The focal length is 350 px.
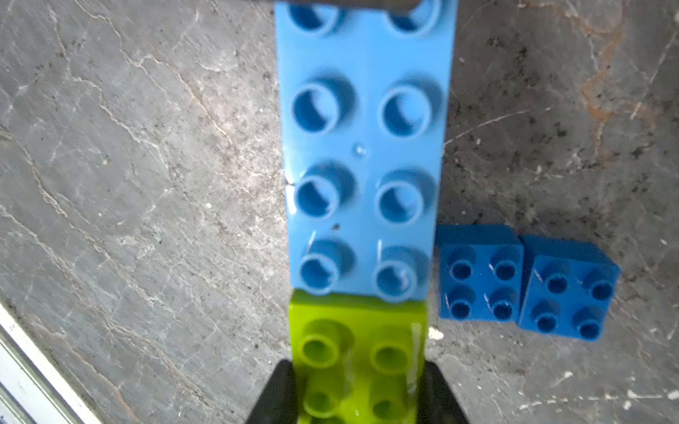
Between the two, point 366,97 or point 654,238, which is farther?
point 654,238

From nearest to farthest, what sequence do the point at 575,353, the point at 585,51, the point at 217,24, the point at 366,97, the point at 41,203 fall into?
1. the point at 366,97
2. the point at 585,51
3. the point at 217,24
4. the point at 575,353
5. the point at 41,203

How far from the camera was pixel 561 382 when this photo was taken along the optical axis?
0.563 ft

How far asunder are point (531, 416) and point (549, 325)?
69mm

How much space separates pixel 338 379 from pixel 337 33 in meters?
0.074

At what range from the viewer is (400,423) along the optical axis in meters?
0.093

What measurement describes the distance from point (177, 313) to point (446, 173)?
0.152 meters

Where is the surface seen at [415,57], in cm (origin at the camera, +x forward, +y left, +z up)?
(6.3, -1.4, 2.7)

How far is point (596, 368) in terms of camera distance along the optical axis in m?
0.166

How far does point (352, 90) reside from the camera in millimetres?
67

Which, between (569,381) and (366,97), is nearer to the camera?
(366,97)

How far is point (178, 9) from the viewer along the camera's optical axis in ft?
0.469

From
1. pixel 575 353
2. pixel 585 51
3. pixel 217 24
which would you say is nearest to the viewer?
pixel 585 51

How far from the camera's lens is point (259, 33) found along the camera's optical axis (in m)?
0.141

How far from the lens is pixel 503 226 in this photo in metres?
0.148

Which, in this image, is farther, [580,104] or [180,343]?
[180,343]

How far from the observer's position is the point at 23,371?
23.0 centimetres

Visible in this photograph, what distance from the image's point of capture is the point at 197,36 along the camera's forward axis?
146mm

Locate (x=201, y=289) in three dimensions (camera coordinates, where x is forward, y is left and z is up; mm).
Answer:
(188, 69, -35)

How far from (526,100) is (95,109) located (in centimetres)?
18.7

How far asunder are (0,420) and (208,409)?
0.140 metres

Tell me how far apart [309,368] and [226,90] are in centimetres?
11.1

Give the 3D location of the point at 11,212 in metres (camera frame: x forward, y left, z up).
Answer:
(0.192, 0.166, 0.001)
